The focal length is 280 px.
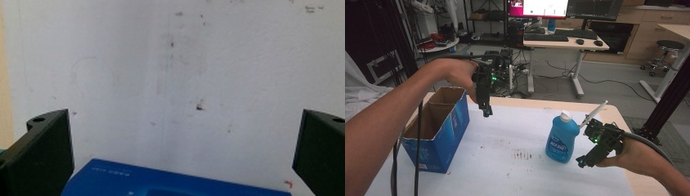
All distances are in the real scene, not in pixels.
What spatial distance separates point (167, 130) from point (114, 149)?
75 millimetres

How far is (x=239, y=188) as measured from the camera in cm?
31.2

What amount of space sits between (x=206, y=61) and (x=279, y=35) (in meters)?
0.076

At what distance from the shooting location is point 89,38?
1.034ft

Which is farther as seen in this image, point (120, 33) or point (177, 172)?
point (177, 172)

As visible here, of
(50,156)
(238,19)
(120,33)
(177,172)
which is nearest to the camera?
(50,156)

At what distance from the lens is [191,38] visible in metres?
0.298

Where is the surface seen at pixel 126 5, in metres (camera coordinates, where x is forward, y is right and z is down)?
(0.301, -0.049, -0.099)

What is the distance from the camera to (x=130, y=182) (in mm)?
301

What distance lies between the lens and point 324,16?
27.6 cm

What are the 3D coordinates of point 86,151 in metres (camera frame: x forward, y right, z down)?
(0.349, -0.112, 0.069)

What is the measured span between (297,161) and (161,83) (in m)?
0.218

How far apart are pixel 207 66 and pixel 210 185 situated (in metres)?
0.135

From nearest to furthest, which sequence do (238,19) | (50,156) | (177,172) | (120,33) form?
(50,156), (238,19), (120,33), (177,172)

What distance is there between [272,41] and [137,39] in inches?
5.58

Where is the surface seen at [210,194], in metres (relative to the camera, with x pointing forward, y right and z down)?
(0.295, 0.041, 0.105)

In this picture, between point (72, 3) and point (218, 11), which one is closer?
point (218, 11)

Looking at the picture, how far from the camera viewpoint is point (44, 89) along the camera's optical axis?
13.33 inches

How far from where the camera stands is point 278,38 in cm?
28.6

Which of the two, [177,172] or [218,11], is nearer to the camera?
[218,11]

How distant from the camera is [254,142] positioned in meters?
0.312

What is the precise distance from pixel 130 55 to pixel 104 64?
0.112 ft

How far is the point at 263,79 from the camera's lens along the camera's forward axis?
0.971 ft
